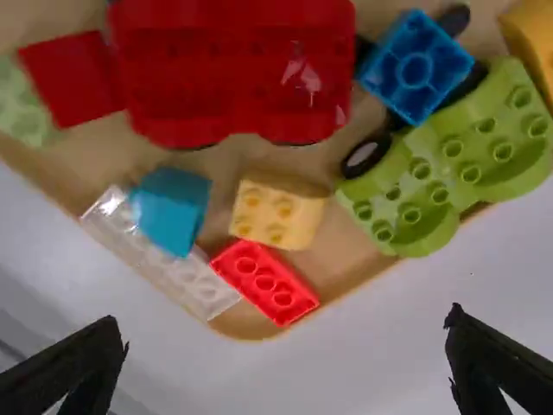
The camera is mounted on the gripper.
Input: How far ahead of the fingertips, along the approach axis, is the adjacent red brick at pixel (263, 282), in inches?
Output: 3.7 in
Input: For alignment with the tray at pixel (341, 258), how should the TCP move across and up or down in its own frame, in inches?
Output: 1.4 in right / 1.8 in down
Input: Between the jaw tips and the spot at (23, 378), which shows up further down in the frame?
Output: the spot at (23, 378)
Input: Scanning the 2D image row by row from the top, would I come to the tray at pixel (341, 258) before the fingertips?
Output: yes
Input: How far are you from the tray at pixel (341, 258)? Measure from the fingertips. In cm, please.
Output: 12.0 cm
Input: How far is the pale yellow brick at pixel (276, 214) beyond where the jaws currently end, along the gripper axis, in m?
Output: 0.085 m
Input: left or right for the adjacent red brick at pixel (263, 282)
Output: left
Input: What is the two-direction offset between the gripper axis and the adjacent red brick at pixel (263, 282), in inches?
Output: 0.5 in left / 2.2 in down
